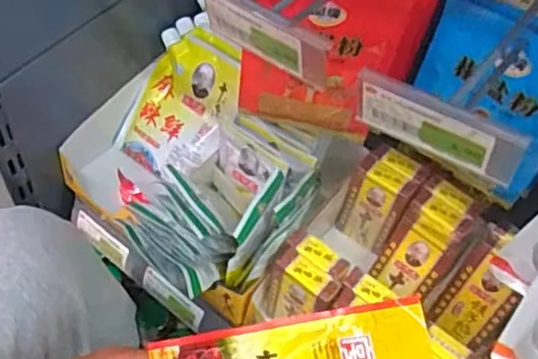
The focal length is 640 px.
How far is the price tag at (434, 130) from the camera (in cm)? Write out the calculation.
Opposite edges: (361, 93), (517, 169)
Physical size ≈ 10.1 cm
Size in the image = √((517 - 361)² + (169 - 93)²) = 174 px
Depth = focal length · physical size / size in the image = 640 · 10.1 / 174 = 37.1 cm
